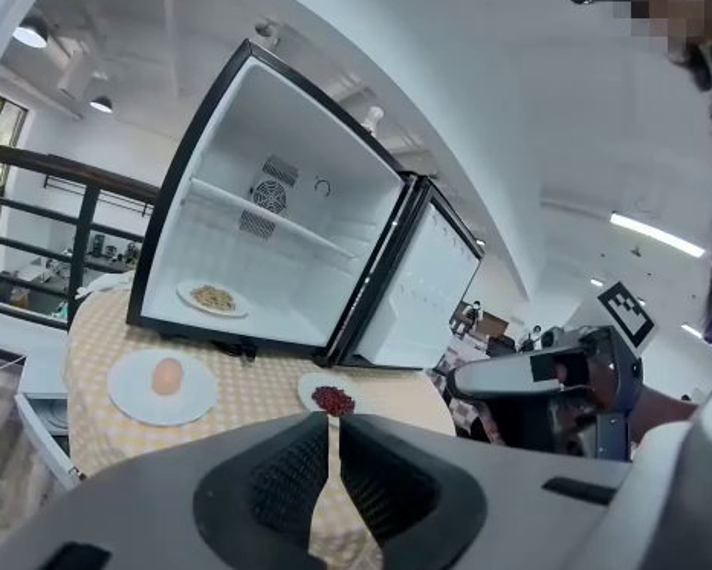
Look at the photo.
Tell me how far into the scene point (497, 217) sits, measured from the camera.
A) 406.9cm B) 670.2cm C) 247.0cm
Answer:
C
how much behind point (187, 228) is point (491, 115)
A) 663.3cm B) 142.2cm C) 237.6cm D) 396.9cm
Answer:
B
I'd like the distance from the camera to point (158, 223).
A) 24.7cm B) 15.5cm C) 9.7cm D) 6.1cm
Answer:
A
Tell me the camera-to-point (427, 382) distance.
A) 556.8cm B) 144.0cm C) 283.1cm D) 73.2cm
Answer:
D
